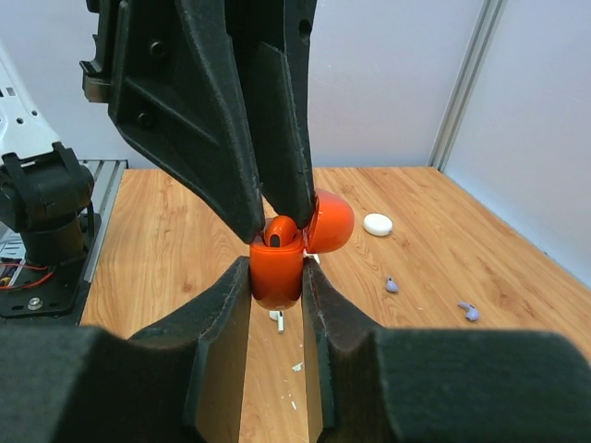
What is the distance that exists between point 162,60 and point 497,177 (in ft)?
2.53

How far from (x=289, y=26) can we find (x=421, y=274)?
46.6cm

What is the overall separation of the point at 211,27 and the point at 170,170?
0.06m

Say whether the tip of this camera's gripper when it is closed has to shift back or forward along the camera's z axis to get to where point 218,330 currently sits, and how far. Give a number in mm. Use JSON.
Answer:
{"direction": "back", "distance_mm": 73}

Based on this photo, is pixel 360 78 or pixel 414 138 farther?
pixel 414 138

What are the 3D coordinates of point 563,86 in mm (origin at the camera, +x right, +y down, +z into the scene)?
(458, -225, 601)

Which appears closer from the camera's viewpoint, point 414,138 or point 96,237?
point 96,237

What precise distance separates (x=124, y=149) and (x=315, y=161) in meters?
0.41

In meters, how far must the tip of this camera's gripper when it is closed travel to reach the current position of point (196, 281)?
0.34

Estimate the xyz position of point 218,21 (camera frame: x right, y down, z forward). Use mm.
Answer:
(-25, -66, 119)

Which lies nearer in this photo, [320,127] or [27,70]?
[27,70]

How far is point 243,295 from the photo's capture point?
0.11m

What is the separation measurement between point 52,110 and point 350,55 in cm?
57.3

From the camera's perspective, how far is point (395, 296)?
1.592ft

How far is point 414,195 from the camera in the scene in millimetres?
749

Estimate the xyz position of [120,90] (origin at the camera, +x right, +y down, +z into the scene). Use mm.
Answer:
(-67, -50, 139)

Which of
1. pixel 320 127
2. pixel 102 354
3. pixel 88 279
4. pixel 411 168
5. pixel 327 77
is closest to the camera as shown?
pixel 102 354

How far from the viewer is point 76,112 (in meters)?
0.66

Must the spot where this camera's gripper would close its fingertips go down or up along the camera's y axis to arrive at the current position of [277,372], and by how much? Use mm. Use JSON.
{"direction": "down", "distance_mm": 139}

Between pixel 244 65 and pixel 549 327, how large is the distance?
1.722 ft

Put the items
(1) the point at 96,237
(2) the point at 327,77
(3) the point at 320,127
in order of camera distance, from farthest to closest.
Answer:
(3) the point at 320,127 → (2) the point at 327,77 → (1) the point at 96,237

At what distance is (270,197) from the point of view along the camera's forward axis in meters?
0.15

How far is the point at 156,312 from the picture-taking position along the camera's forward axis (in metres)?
0.42

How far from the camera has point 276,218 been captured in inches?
5.38

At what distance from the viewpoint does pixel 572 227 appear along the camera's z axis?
601mm

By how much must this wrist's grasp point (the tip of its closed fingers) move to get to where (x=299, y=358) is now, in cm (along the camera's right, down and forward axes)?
(1.4, 13.1, 23.8)

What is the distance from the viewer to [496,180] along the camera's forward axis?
0.75 m
